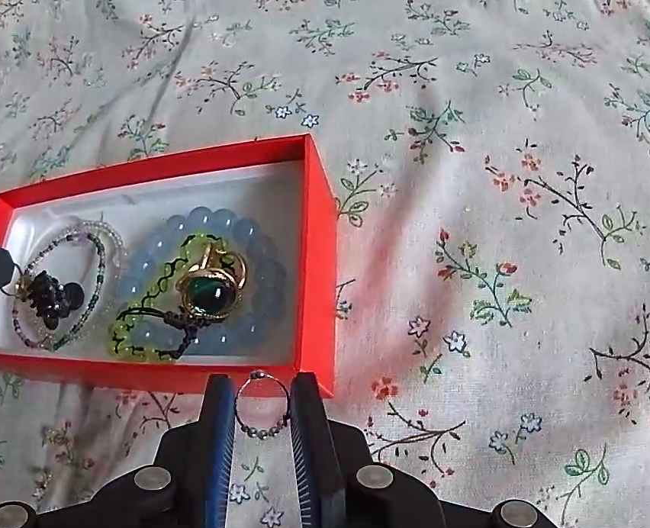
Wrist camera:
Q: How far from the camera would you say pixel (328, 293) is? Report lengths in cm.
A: Its depth is about 19.1 centimeters.
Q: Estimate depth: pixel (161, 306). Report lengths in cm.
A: 17.6 centimeters or so.
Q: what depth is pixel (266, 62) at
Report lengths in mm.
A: Maybe 289 millimeters.
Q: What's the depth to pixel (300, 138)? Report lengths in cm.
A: Somewhere near 17.8 centimeters.
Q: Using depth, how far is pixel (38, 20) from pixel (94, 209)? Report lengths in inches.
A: Around 12.7 inches, point to point.
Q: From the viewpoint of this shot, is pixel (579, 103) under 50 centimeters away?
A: yes
